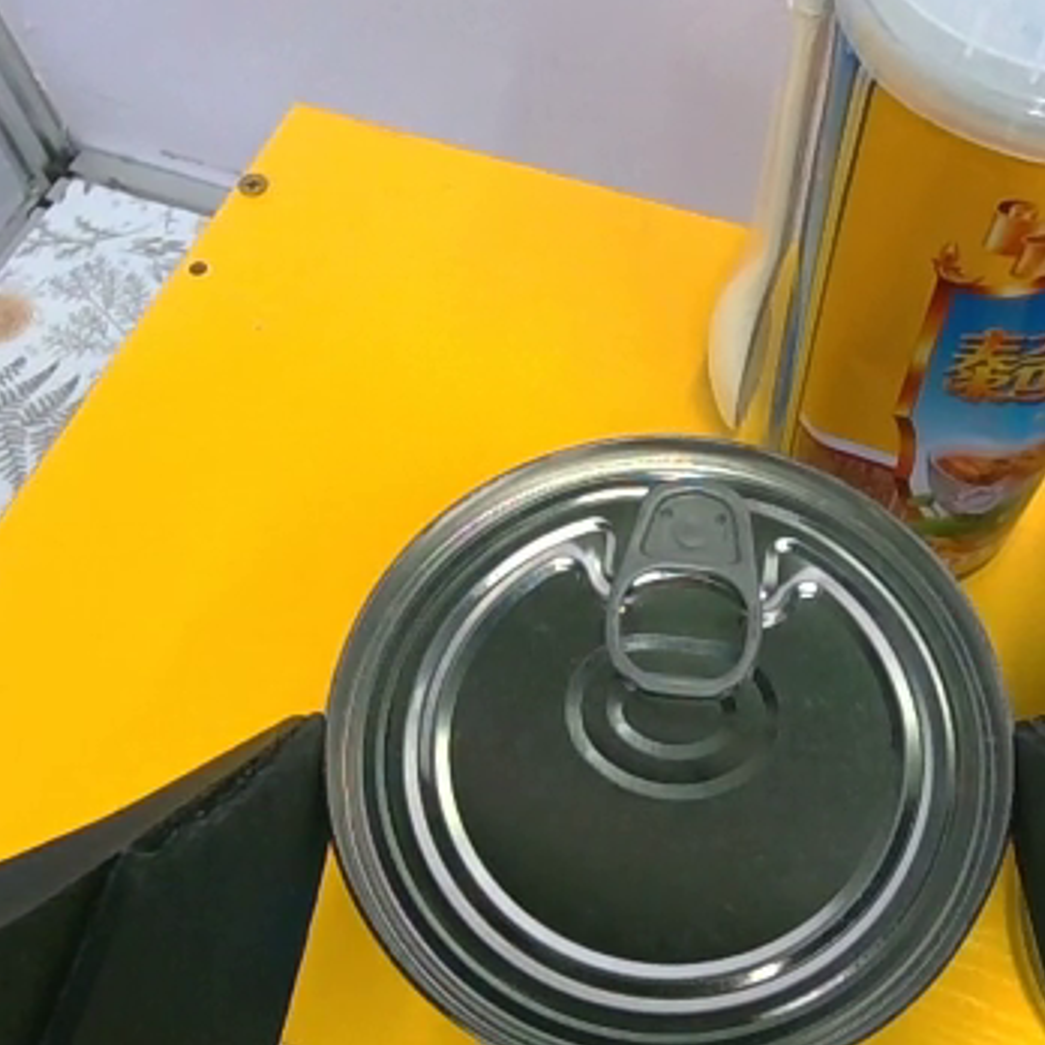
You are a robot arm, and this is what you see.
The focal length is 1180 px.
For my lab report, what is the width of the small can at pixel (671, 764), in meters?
approximately 0.076 metres

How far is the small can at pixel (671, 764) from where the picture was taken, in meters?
approximately 0.128 metres

